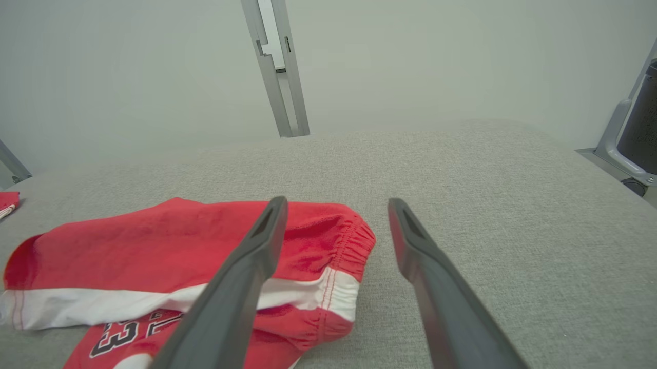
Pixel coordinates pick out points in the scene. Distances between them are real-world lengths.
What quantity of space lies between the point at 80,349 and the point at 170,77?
70.4 centimetres

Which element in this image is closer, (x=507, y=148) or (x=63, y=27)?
(x=507, y=148)

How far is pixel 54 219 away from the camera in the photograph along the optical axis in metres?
0.331

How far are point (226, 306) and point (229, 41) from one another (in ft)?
2.378

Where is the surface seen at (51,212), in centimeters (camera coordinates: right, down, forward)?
(-40.1, 4.4, 34.6)

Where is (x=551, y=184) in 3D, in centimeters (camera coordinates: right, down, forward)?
(24.5, 0.2, 26.9)

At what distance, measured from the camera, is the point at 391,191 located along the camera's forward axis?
281mm

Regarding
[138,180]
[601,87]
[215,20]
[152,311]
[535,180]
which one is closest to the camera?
[152,311]

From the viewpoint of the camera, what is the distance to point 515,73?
2.165ft

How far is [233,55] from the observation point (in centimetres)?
64.7

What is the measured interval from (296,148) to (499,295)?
1.043 ft

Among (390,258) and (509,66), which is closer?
(390,258)

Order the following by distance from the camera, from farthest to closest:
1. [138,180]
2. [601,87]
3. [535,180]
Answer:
1. [601,87]
2. [138,180]
3. [535,180]

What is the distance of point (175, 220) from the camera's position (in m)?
0.190

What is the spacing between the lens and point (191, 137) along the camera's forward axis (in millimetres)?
785

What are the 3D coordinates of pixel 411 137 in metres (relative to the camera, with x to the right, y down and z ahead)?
(0.131, -0.071, 0.395)

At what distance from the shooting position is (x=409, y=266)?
0.270 ft

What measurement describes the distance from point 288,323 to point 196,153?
39.8 cm

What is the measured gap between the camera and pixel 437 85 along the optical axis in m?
0.680

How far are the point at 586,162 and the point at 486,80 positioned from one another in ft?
1.488

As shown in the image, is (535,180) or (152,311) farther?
(535,180)

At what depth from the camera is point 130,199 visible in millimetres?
340

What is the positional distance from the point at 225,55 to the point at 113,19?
11.11 inches
